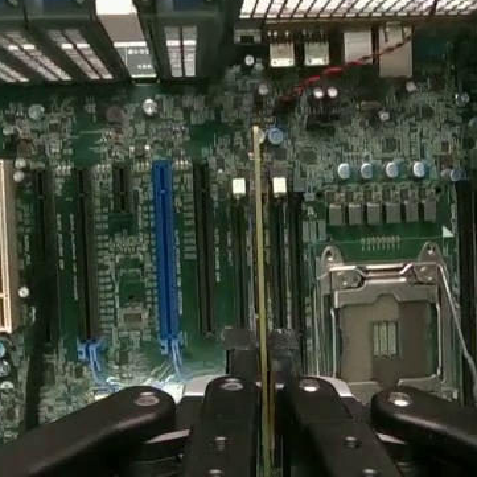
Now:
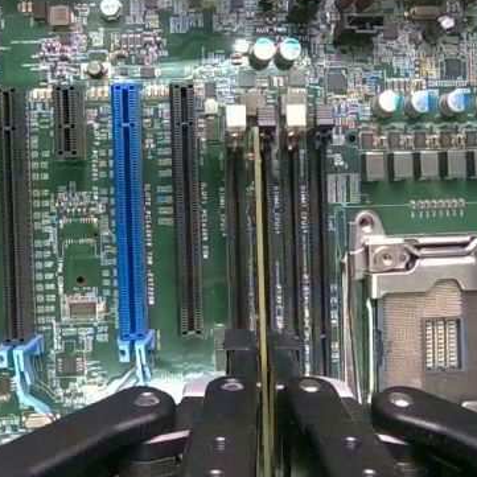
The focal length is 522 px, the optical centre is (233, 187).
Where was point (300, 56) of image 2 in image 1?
[283, 139]
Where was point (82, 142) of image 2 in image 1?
[131, 202]
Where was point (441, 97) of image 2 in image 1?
[382, 166]
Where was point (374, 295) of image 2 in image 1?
[336, 305]
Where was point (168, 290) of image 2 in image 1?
[192, 303]
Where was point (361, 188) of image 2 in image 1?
[326, 230]
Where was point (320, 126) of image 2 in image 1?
[296, 192]
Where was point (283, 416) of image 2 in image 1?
on the gripper
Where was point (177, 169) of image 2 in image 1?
[198, 220]
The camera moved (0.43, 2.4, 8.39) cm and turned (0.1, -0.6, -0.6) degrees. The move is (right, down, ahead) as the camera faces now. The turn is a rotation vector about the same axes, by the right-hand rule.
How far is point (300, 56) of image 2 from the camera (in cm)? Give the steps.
In image 1: (283, 139)
Lens distortion: small
Corrected for the turn = (283, 139) rotated by (-0.1, 0.6, 0.6) degrees = (289, 140)
Disparity in y = 140 - 56 = 84 px
Pixels from centre = 140 - 187 = -47 px
Depth = (focal length · move down - pixels from centre · move ahead) / disparity = (522 · 2.4 - (-47) · 8.39) / 84 = (1252.8 - (-394.33)) / 84 = 1647.13 / 84 = 19.6 cm
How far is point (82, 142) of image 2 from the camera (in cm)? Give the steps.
In image 1: (131, 202)
Lens distortion: small
Corrected for the turn = (131, 202) rotated by (-0.1, 0.6, 0.6) degrees = (137, 202)
Disparity in y = 202 - 142 = 60 px
Pixels from centre = 202 - 187 = 15 px
Depth = (focal length · move down - pixels from centre · move ahead) / disparity = (522 · 2.4 - 15 · 8.39) / 60 = (1252.8 - 125.85) / 60 = 1126.95 / 60 = 18.8 cm
